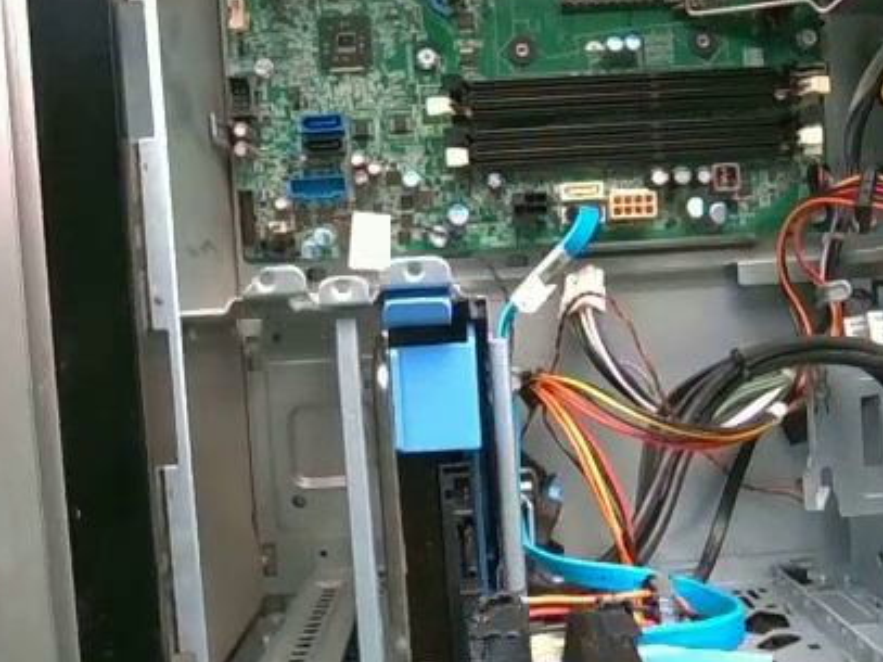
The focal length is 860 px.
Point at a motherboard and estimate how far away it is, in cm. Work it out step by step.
Position in the image: (487, 37)
Edge pixels: (224, 33), (818, 33)
Size in the image = 818 − 224 = 594 px
Real size ≈ 24.4 cm
Depth = focal length × real size / size in the image = 860 × 24.4 / 594 = 35.3 cm
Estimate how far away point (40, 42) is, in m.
0.19
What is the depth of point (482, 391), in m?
0.22
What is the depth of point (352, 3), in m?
0.35
